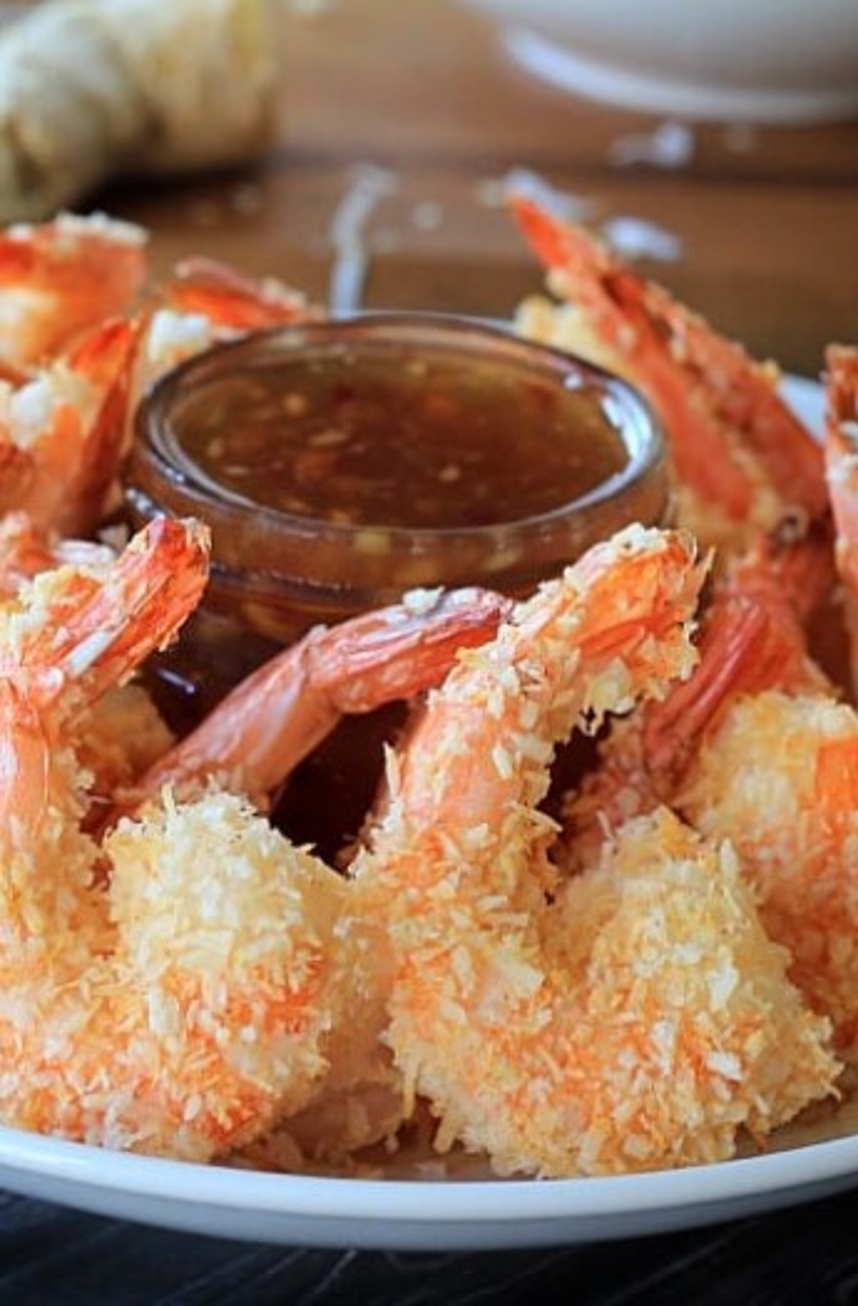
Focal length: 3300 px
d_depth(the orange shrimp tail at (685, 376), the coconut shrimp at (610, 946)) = 4 inches
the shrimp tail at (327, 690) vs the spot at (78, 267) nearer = The shrimp tail at (327, 690)
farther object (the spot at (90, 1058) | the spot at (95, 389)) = The spot at (95, 389)
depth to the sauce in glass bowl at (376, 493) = 16 inches
